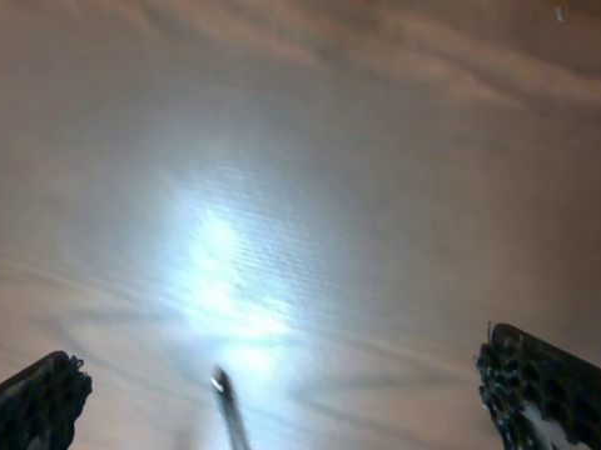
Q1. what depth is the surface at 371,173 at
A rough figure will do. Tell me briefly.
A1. I'd estimate 24 centimeters.

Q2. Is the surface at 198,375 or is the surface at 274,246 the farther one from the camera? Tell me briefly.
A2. Farther: the surface at 198,375

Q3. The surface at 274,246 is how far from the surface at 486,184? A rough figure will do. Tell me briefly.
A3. About 13 centimeters.

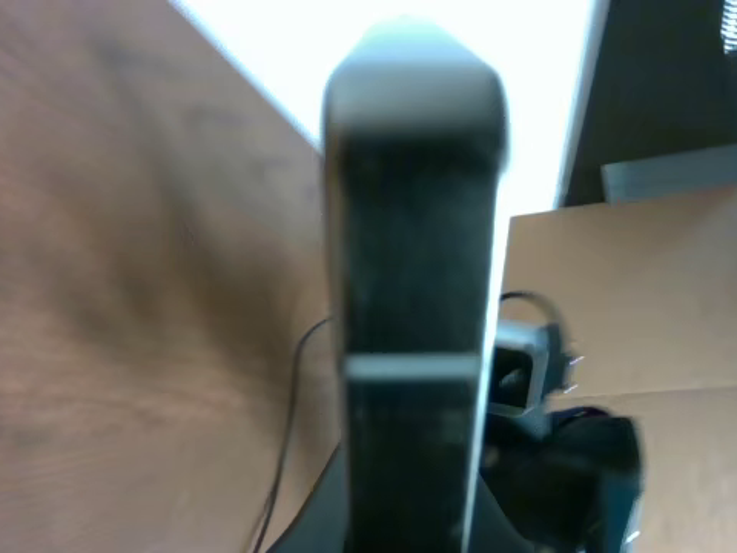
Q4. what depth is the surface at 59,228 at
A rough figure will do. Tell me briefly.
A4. I'd estimate 31 centimeters.

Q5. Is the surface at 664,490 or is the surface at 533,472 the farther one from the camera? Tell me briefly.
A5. Farther: the surface at 664,490

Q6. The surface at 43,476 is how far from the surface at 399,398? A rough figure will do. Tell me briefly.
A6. About 30 centimeters.

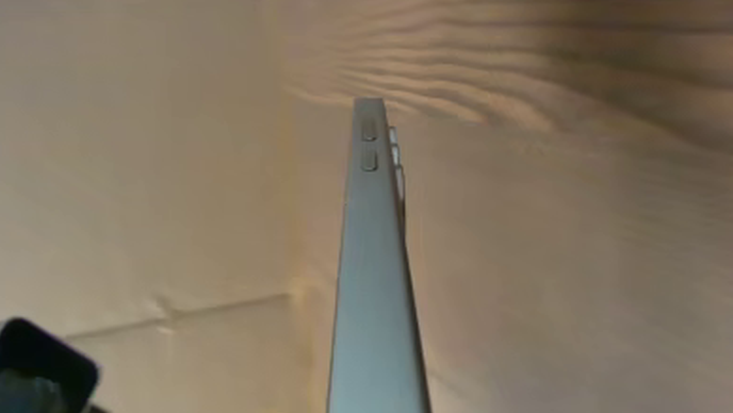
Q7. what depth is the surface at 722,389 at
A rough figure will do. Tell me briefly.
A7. I'd estimate 21 centimeters.

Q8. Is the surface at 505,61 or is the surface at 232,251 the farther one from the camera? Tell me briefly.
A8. Farther: the surface at 232,251

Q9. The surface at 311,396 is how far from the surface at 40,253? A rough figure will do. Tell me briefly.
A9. About 40 centimeters.

